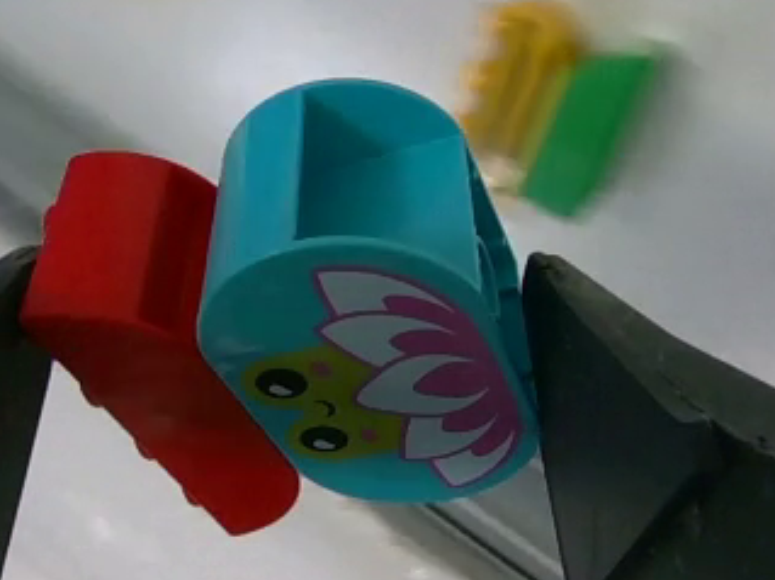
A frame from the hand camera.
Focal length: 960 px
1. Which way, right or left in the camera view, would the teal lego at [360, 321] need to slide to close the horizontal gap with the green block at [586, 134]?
Right
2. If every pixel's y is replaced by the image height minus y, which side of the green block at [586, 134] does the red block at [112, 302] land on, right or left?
Left
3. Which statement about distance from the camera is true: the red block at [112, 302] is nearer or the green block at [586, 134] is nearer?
The red block is nearer
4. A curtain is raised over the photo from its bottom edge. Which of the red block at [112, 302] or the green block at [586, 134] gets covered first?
The red block
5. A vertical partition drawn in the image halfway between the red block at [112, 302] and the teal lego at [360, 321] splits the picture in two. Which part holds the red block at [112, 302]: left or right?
Left
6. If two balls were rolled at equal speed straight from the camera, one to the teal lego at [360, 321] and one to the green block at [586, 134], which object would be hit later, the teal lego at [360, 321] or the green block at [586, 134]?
The green block
